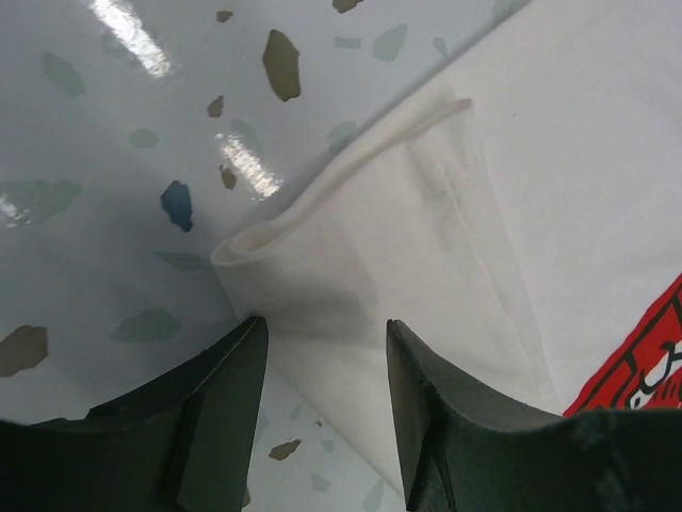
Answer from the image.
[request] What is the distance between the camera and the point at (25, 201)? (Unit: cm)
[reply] 11.2 centimeters.
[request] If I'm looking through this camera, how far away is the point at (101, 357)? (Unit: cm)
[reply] 13.0 centimeters.
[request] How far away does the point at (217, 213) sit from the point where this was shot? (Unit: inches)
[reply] 5.4 inches.
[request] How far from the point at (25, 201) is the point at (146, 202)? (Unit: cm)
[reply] 3.0 centimeters.
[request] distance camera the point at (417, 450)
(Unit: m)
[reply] 0.087 meters.
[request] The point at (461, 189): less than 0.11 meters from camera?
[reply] Nope.
